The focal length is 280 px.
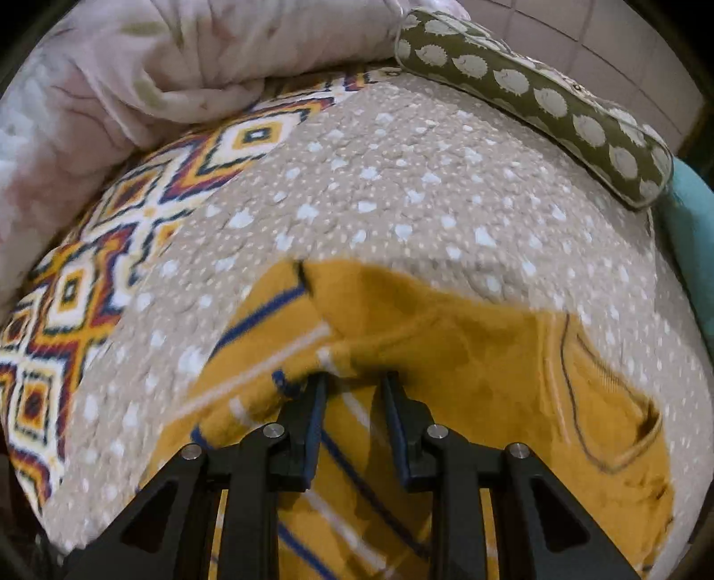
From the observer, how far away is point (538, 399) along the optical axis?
0.114 metres

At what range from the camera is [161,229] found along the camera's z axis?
6.56 inches

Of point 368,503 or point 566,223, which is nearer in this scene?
point 368,503

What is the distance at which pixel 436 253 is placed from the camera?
0.525 feet

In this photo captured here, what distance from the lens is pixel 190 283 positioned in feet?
0.475

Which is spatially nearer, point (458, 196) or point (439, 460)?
point (439, 460)

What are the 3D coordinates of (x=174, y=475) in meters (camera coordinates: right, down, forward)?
(-0.046, 0.043, 0.050)

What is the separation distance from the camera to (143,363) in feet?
0.410

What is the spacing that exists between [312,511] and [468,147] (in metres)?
0.284

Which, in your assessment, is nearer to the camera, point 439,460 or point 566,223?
point 439,460

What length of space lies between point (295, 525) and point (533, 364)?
0.444ft

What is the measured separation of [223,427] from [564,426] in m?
0.166

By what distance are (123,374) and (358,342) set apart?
146 mm

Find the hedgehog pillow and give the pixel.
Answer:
[536,94]

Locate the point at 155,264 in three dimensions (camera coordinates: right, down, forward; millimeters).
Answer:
(-132, -28, 149)

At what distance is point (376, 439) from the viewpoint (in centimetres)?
9.7

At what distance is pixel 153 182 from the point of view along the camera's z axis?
19.1cm

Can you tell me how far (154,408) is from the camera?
0.381 ft
